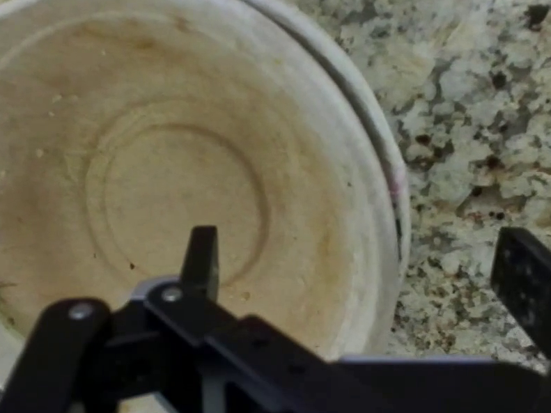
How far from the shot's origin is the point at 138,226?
0.266 metres

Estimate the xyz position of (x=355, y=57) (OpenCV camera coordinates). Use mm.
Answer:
(36, -68, 234)

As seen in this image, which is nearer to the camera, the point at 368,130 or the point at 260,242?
the point at 368,130

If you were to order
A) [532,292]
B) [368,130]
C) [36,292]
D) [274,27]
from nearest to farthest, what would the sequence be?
[532,292], [274,27], [368,130], [36,292]

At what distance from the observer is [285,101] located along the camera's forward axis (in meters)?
0.189

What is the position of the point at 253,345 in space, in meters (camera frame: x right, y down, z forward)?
(-0.004, 0.025, 0.090)

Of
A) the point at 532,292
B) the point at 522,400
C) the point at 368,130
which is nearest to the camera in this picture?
the point at 522,400

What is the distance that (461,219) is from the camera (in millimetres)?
256

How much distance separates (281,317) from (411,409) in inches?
7.25

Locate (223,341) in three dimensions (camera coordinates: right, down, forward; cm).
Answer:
(-0.9, 2.4, 9.1)

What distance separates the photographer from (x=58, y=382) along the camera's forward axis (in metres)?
0.086

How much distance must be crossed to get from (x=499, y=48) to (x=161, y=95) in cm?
15.2

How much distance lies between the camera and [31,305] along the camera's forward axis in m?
0.254

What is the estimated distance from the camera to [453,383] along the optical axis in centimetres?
9.1

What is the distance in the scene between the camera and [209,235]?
5.82 inches

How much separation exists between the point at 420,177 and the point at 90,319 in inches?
7.35

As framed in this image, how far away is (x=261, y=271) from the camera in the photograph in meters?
0.265

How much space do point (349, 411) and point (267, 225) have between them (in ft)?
0.597

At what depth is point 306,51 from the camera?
17.5 centimetres

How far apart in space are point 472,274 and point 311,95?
0.151 m

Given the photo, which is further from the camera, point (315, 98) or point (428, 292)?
point (428, 292)

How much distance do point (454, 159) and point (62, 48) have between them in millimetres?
181

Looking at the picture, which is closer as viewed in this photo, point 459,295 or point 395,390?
point 395,390
